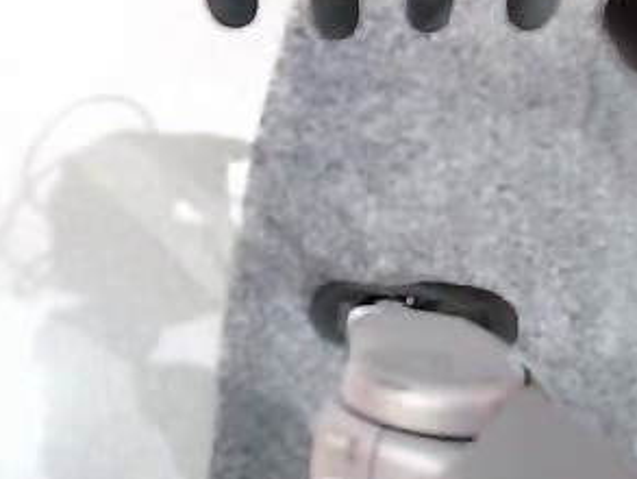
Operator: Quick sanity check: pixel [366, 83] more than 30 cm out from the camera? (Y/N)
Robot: Y
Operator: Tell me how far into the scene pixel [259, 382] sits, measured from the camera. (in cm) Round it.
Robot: Close to 64 cm.
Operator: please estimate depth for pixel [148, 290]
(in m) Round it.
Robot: I'd say 0.63 m.
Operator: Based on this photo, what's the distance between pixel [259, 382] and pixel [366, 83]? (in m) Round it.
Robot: Close to 0.29 m.
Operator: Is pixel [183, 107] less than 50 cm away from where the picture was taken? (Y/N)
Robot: N
